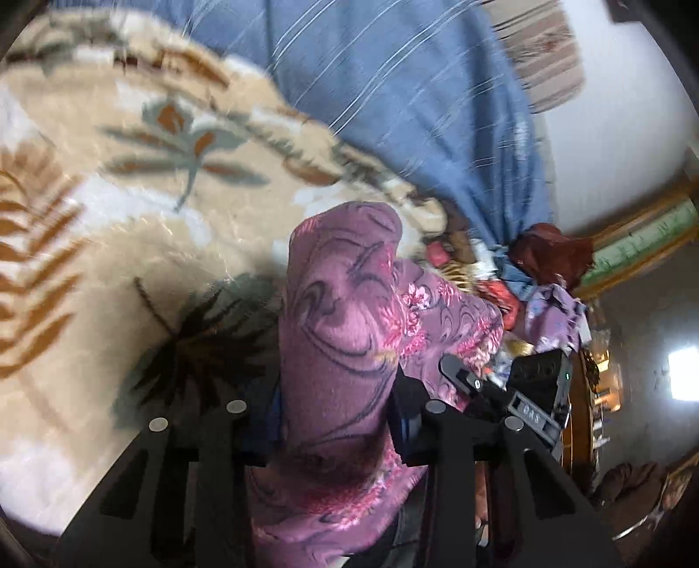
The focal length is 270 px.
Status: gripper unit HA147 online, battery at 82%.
### Verify: the leaf-patterned blanket at (131, 218) has smaller depth from the camera than the purple floral garment at (346, 332).
no

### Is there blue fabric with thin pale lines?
Yes, there is blue fabric with thin pale lines at the top of the photo.

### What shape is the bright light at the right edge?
The bright light at the right edge is roughly rectangular.

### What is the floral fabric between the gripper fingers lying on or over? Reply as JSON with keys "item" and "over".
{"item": "floral fabric", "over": "leaf-patterned blanket"}

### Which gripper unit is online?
The gripper unit online is HA147.

